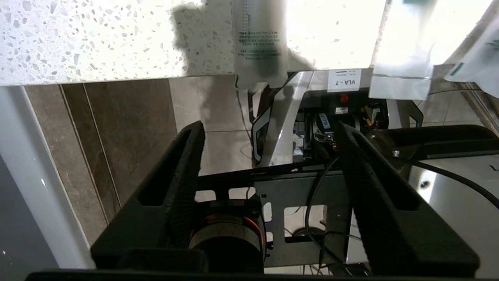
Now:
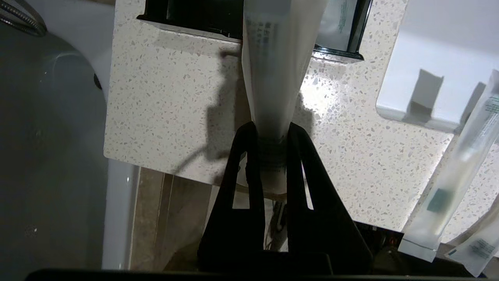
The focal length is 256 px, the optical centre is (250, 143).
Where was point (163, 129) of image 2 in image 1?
out of view
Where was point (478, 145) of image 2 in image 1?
out of view
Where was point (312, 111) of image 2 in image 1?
out of view
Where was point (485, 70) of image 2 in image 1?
out of view
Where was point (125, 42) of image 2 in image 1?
out of view
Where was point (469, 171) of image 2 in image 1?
out of view
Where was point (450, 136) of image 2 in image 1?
out of view
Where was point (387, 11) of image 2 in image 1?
out of view
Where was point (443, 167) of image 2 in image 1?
out of view
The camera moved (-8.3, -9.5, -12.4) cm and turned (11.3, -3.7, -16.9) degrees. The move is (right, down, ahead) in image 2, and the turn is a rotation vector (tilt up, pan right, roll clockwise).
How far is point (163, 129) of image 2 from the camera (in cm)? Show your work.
Same point in image 1: out of view, so can't triangulate
Depth by eye ≈ 32.0 cm
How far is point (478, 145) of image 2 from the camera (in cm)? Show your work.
Same point in image 1: out of view, so can't triangulate
Depth by eye ≈ 28.5 cm
